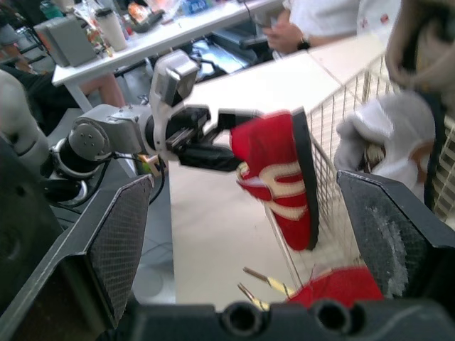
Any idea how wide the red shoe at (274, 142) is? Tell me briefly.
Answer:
I'd put it at 2.3 inches.
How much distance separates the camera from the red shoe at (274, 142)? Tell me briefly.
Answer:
8.6 inches or so.
